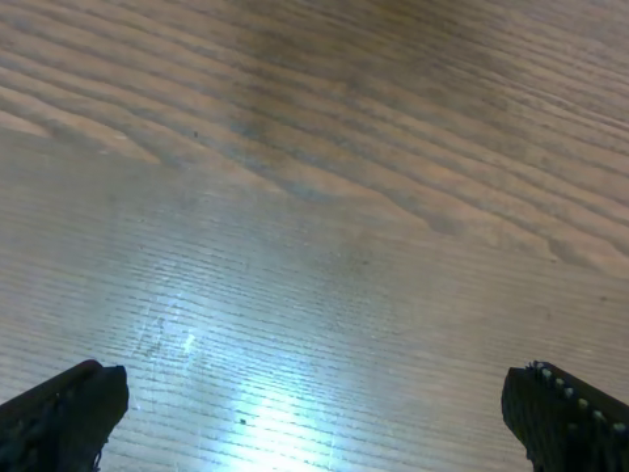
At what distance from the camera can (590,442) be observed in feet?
0.246

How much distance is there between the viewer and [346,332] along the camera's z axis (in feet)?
0.861

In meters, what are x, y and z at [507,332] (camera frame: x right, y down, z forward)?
(0.124, 0.062, 0.272)

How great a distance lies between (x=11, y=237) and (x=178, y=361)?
0.117m

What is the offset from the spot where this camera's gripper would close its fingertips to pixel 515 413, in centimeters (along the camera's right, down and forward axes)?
(4.8, 0.9, 0.6)

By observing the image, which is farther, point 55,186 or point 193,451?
point 193,451

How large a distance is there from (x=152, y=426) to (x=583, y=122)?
324mm

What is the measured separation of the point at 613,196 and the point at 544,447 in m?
0.235

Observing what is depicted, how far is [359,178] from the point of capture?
0.251 m

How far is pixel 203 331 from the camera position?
0.255 metres

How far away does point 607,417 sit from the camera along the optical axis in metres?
0.071

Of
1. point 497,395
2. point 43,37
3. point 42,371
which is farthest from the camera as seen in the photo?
point 497,395

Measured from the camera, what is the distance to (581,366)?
0.280m

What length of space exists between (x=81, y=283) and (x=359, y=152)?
0.178 m

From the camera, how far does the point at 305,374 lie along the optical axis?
264 millimetres

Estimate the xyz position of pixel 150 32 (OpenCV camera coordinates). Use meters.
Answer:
(-0.089, -0.111, 0.231)

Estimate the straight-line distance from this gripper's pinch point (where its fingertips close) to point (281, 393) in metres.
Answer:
0.182

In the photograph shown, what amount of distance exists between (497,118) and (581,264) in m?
0.109

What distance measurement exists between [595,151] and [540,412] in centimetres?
23.1

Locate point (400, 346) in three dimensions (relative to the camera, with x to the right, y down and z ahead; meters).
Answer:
(0.054, 0.069, 0.267)

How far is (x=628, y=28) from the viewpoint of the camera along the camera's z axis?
0.829 ft

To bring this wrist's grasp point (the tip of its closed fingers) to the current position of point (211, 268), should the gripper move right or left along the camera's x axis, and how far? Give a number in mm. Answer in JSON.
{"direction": "left", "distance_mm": 60}

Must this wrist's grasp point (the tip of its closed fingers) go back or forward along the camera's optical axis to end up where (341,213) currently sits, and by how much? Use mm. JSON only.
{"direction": "forward", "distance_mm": 157}

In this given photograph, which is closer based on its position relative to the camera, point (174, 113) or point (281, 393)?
point (174, 113)

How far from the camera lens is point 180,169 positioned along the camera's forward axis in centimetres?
24.1

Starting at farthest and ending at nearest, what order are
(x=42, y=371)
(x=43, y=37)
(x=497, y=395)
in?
(x=497, y=395), (x=42, y=371), (x=43, y=37)

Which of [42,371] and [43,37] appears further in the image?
[42,371]
